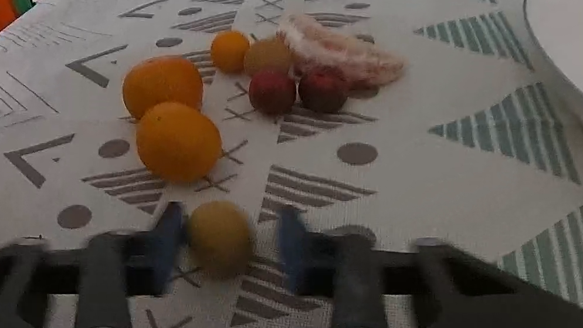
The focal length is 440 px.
Pulled directly away from the camera, would the small yellow fruit @ (220, 235) lead the way ahead of the small tangerine @ (229, 51)?
=> No
Subtracting the camera distance of the small yellow fruit @ (220, 235) from that of the small tangerine @ (229, 51), is the result negative or positive?
=> Positive
